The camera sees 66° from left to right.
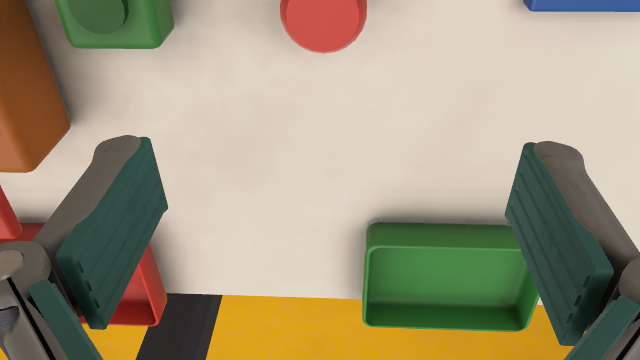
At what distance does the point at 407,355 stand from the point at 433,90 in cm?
164.0

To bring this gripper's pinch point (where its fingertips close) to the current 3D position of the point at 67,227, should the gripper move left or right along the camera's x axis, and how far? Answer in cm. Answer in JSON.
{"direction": "left", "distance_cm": 5.6}

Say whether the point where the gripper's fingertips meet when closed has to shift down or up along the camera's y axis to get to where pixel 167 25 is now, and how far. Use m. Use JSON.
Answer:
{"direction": "up", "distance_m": 0.088}

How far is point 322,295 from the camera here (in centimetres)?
45.4

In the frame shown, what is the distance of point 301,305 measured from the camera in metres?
1.65

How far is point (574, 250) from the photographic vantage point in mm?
98

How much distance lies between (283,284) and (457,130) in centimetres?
21.0

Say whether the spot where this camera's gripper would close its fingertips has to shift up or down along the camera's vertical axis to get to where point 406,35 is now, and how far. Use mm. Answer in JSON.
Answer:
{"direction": "up", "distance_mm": 87}

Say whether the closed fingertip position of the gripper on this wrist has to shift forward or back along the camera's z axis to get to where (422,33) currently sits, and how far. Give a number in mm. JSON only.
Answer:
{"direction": "forward", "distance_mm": 165}

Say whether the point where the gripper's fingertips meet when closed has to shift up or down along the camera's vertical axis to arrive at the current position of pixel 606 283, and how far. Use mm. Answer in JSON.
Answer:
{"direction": "down", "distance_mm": 21}

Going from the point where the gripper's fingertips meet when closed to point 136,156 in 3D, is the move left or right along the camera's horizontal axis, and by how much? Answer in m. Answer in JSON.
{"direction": "left", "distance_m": 0.050}

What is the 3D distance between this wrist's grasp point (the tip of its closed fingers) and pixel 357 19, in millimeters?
133

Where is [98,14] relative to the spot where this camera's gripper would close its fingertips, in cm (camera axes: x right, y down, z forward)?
(-12.1, -8.6, 12.6)

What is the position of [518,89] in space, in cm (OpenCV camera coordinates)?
(12.8, -5.9, 32.1)

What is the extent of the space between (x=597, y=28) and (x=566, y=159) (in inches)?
8.80

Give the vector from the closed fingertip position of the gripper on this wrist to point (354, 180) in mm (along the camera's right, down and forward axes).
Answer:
(22, 2, 236)

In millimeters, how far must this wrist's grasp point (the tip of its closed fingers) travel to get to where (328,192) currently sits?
244

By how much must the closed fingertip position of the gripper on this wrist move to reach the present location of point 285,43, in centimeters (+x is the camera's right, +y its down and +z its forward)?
(-2.5, -8.4, 17.4)

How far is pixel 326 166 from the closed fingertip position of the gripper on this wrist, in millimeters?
229

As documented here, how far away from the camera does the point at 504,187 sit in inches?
14.52
